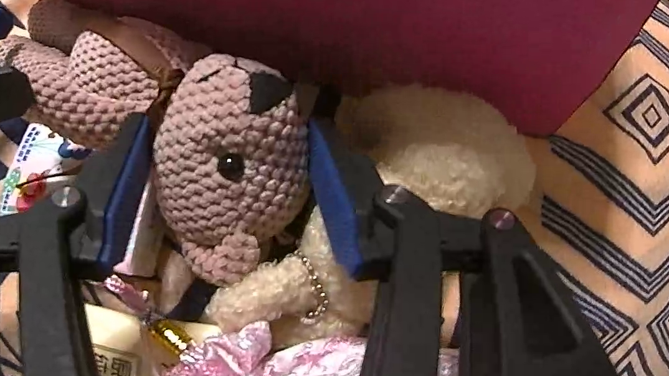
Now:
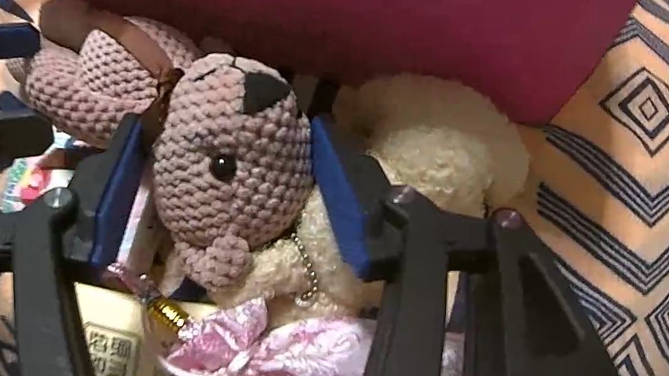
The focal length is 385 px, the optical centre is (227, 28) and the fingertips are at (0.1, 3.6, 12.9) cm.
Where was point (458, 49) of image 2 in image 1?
[465, 58]
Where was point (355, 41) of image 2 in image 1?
[358, 50]
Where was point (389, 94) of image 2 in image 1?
[399, 105]
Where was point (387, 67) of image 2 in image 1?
[391, 77]
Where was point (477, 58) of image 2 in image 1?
[485, 67]
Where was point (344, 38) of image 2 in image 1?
[346, 48]
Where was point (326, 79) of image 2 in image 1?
[327, 89]
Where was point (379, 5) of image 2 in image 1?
[382, 15]
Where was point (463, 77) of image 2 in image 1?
[471, 88]
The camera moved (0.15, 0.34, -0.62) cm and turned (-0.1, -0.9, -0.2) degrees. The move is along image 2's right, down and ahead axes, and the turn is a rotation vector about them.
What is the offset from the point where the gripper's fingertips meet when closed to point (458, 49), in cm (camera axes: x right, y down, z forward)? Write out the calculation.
Same point in image 1: (465, 58)
Lens distortion: too large to triangulate
Estimated depth: about 11.2 cm
Right of the camera: about 7.7 cm
Down from the camera: about 0.7 cm
Offset = (right, down, depth) - fingertips = (7.7, 0.7, 11.2) - (0.1, 3.6, 12.9) = (7.6, -2.9, -1.7) cm
Would closing now pinch that exact spot? no
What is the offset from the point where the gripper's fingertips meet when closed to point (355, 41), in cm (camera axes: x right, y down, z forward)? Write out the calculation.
Same point in image 1: (358, 50)
Lens distortion: small
With the camera's turn undone = (358, 50) rotated by (0.1, 0.9, 0.2) degrees = (365, 50)
Disparity in x = 365 - 355 = 10 px
Pixels from centre = 365 - 227 = 138 px
Depth = (focal length * move right - pixels from centre * move ahead) / disparity = (385 * 0.15 - 138 * (-0.62)) / 10 = (57.75 - (-85.56)) / 10 = 143.31 / 10 = 14.3 cm
Right of the camera: about 5.0 cm
Down from the camera: about 0.5 cm
Offset = (right, down, depth) - fingertips = (5.0, 0.5, 14.3) - (0.1, 3.6, 12.9) = (4.9, -3.1, 1.4) cm
Would closing now pinch that exact spot? no
